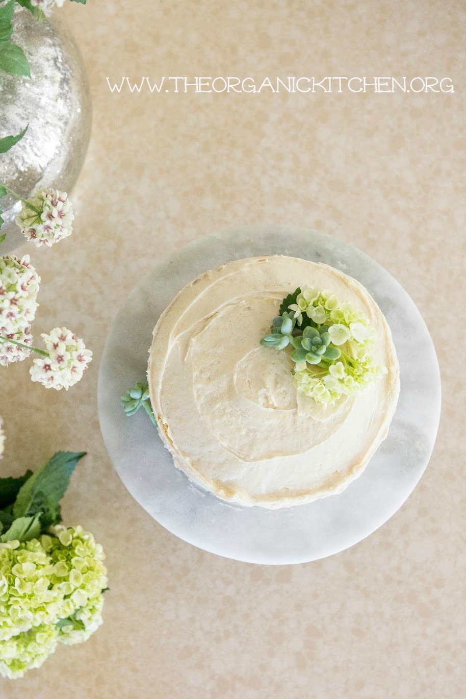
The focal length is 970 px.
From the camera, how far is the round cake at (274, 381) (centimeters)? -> The round cake at (274, 381) sits about 77.5 cm away.
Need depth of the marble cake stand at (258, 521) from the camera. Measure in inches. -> Roughly 34.0 in from the viewpoint.
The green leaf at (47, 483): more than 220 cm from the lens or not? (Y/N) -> N
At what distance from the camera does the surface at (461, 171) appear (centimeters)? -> Looks like 105.1 cm.
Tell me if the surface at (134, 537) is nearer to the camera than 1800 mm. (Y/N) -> Y
